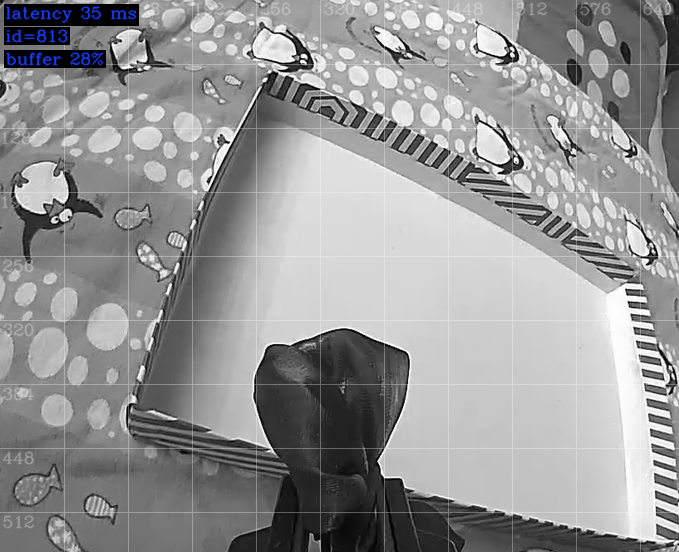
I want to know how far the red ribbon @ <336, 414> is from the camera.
about 0.108 m
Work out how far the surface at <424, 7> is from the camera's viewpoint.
about 0.459 m
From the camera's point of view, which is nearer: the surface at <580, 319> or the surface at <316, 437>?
the surface at <316, 437>
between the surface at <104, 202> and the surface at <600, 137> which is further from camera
the surface at <600, 137>
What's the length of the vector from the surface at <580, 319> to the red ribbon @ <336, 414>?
about 0.318 m
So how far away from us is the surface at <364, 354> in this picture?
about 0.129 m
